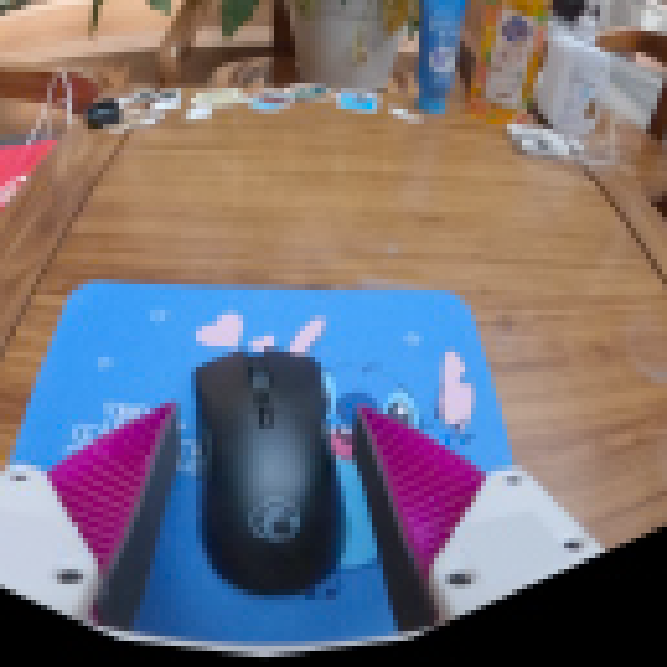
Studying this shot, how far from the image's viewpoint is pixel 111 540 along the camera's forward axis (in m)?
0.086

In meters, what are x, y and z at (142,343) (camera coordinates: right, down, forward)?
(-0.108, 0.009, 0.244)

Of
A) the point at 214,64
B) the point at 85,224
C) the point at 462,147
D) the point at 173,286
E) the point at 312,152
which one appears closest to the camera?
the point at 173,286

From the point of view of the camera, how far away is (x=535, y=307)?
30.0cm

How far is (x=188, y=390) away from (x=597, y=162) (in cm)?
52.1

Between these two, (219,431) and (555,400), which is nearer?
(219,431)

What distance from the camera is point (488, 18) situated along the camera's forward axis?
0.407 m

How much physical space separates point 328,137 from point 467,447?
334mm

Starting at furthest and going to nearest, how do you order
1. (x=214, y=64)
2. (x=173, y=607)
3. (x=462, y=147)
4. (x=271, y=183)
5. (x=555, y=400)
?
(x=214, y=64) → (x=462, y=147) → (x=271, y=183) → (x=555, y=400) → (x=173, y=607)

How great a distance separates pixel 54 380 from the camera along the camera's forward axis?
0.219 metres

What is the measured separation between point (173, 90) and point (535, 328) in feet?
1.604

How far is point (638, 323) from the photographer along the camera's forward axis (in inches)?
11.81

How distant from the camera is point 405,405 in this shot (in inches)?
9.46

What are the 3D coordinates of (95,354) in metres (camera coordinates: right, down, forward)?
(-0.134, 0.016, 0.235)

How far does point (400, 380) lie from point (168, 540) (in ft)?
0.481

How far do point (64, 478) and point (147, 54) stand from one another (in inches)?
61.33

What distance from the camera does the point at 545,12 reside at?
38.2 centimetres

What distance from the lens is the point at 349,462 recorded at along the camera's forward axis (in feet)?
0.709

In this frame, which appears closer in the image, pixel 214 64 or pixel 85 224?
pixel 85 224

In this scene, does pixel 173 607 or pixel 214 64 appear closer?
pixel 173 607

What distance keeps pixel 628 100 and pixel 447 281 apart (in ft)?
11.470

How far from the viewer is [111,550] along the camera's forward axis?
8.2cm

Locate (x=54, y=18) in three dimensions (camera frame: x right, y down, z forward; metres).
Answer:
(-1.220, -1.368, 1.355)
